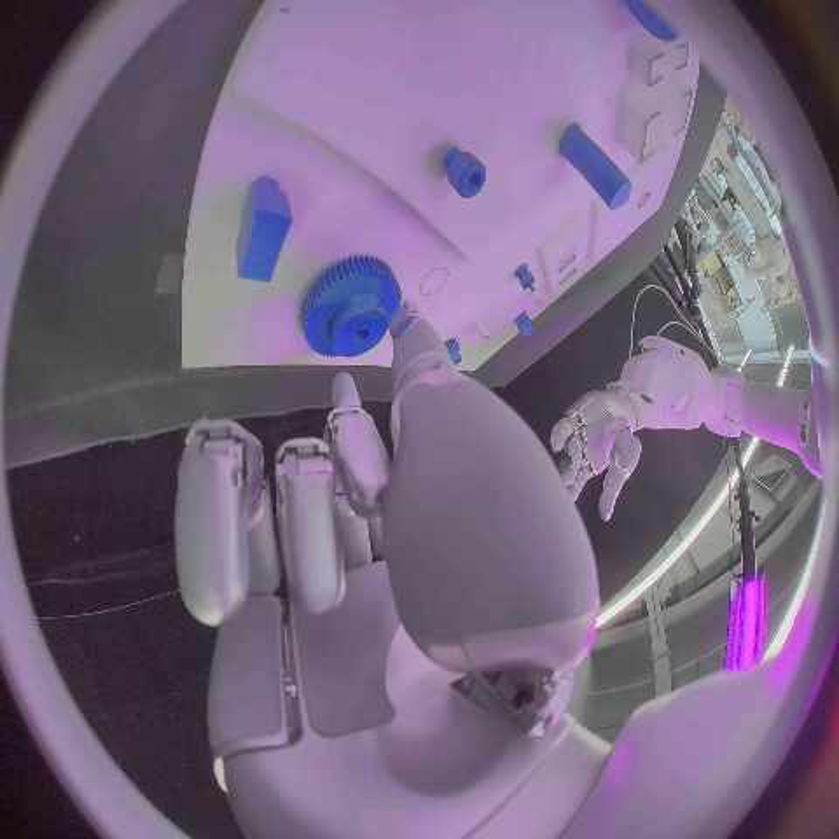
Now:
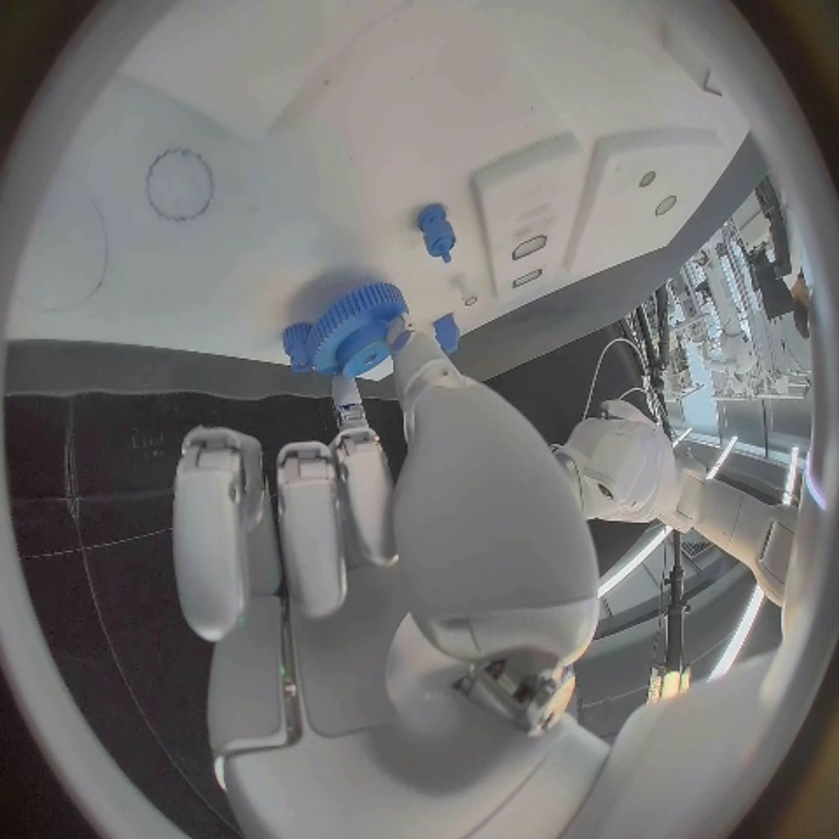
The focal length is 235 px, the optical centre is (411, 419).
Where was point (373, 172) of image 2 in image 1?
[501, 261]
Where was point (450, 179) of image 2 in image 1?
[528, 252]
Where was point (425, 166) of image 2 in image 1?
[520, 252]
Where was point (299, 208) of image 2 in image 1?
[472, 282]
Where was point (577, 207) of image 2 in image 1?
[588, 232]
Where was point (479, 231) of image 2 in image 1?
[540, 265]
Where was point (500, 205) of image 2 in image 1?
[551, 254]
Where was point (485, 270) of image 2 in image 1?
[543, 281]
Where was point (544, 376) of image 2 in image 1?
[593, 337]
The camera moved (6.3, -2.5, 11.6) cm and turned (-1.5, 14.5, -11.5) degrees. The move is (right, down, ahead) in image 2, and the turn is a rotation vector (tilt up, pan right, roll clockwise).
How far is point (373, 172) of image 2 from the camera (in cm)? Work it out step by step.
Same point in image 1: (501, 261)
Lens distortion: too large to triangulate
Estimated depth ≈ 6.6 cm
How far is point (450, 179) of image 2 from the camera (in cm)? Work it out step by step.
Same point in image 1: (528, 252)
Lens distortion: too large to triangulate
Estimated depth ≈ 7.7 cm
